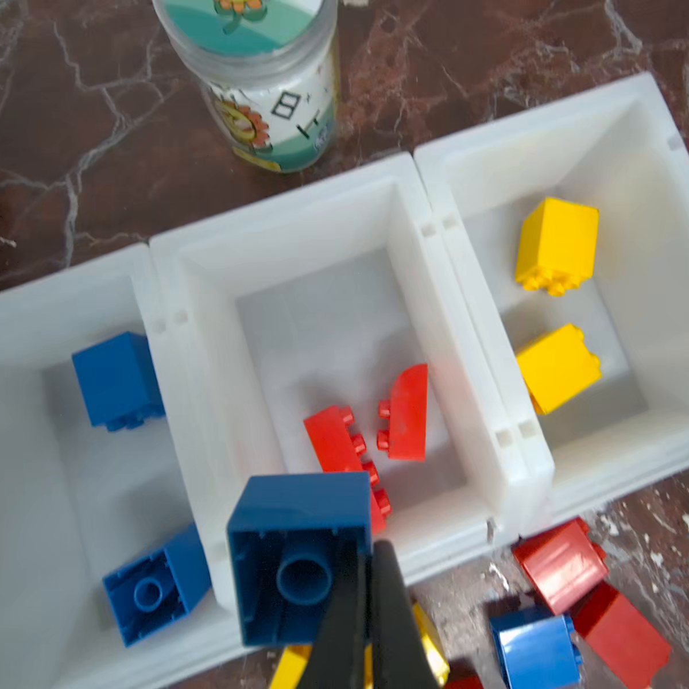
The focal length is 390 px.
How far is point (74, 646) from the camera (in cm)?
19.7
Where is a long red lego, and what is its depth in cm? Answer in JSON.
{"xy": [400, 441], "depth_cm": 20.1}
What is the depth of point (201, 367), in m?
0.160
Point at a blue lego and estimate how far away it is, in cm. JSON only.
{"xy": [297, 515], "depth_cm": 8.0}
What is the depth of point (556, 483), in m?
0.192
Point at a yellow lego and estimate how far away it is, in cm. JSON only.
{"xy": [557, 247], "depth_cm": 21.7}
